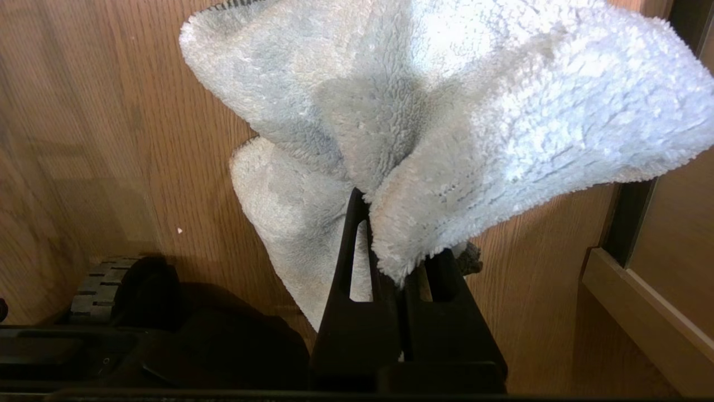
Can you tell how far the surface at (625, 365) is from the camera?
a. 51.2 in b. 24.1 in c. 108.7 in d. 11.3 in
b
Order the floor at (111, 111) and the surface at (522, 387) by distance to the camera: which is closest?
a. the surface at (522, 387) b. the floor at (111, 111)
b
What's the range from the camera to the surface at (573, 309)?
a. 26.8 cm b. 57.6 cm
b
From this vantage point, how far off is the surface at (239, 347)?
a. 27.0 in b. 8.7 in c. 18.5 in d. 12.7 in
c
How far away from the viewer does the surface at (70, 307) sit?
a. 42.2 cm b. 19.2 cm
a
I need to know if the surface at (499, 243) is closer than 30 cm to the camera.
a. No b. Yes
a
